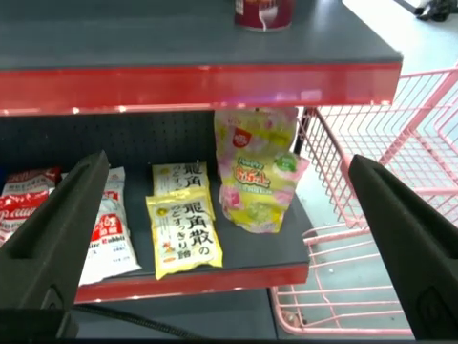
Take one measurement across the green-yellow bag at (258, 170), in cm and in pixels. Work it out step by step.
Real size ~ 16.3 cm
Endpoints: (219, 173), (306, 167)
Size in pixels = sqrt((306 - 219)**2 + (173 - 167)**2) = 87 px
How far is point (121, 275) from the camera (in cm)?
55.3
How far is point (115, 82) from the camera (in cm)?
28.1
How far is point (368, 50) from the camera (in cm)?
30.4
